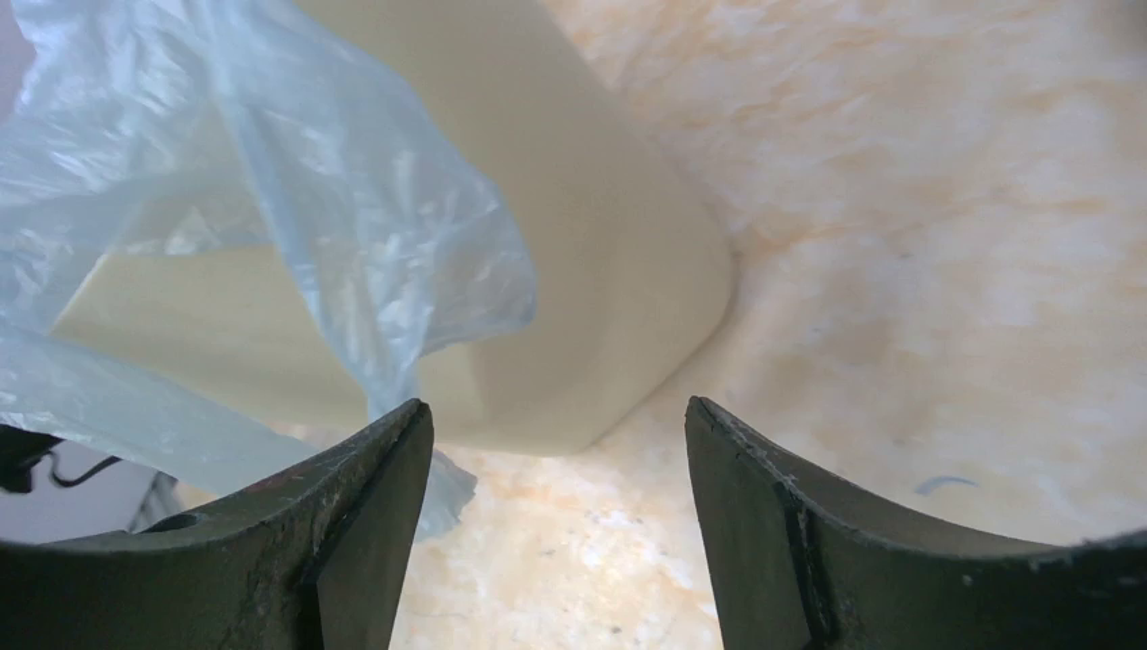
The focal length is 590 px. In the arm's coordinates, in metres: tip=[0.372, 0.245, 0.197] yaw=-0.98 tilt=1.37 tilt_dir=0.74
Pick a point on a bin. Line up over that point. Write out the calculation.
Bin: pixel (609, 312)
Spot straight below the gripper: (778, 505)
Offset right in the image ≈ -0.038 m
Offset up in the image ≈ 0.078 m
Image right, in the arm's axes = (cos(yaw), sin(yaw)) = (cos(-0.98), sin(-0.98)) = (0.557, -0.830)
Image up, in the arm's axes = (-sin(yaw), cos(yaw)) = (0.830, 0.557)
Move = offset right × image right + offset up × image up = -0.038 × (0.557, -0.830) + 0.078 × (0.830, 0.557) = (0.044, 0.075) m
Goal = tip + move = (0.372, 0.245) + (0.044, 0.075) = (0.416, 0.320) m
Length of the move = √(0.044² + 0.075²) = 0.087 m
Already lined up (within 0.02 m)? 0.087 ≥ 0.02, so no
